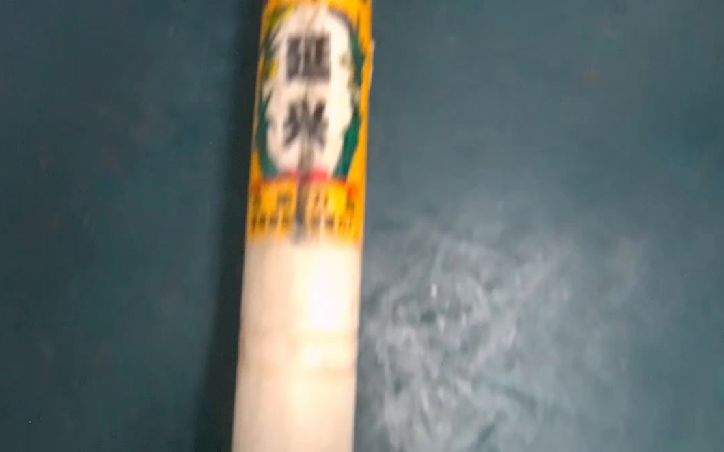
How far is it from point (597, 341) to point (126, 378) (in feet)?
0.34

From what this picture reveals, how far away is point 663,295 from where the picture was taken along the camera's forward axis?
0.12 meters

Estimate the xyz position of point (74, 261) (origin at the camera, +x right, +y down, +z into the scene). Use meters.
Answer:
(-0.063, 0.007, 0.090)

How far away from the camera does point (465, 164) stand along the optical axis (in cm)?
10.9

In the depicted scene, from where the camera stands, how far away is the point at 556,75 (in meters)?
0.11

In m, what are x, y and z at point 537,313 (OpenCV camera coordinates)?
(0.037, 0.019, 0.110)

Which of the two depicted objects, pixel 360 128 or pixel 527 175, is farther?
pixel 527 175

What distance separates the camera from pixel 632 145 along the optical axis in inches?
4.57

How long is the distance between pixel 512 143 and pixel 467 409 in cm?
5.6

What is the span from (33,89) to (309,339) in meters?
0.08

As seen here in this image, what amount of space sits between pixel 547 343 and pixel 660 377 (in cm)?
2.6

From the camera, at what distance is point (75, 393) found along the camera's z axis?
89 mm

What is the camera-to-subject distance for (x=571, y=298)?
0.11 metres

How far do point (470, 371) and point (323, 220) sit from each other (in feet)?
0.17

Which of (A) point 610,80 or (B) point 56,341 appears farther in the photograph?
(A) point 610,80

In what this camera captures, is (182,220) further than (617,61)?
No

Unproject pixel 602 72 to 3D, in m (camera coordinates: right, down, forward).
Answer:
(0.050, -0.031, 0.115)

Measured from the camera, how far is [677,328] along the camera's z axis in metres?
0.12

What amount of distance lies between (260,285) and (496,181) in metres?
0.06

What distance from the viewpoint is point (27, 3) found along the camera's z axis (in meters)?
0.09

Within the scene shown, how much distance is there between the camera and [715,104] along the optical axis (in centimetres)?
12.0
